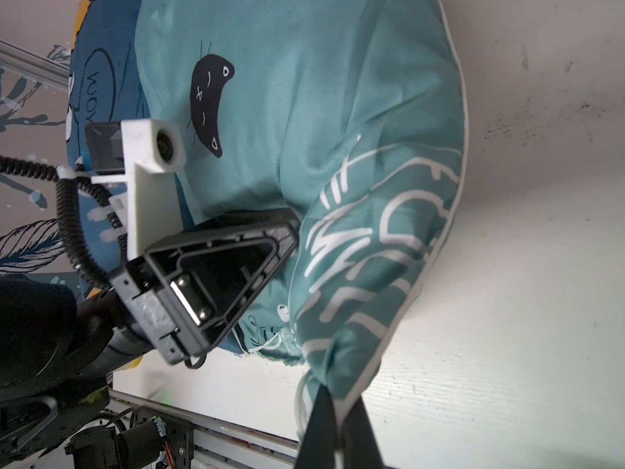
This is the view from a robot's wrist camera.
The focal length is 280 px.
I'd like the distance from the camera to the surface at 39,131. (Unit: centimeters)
Close to 72.2 cm.
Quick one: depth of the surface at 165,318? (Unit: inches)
6.6 in.
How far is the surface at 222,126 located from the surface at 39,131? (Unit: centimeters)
About 79.0 cm.
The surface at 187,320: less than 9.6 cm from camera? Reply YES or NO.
NO
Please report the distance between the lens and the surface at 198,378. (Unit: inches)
I'd say 19.4 in.
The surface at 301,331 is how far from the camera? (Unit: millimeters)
It's 106 mm away.
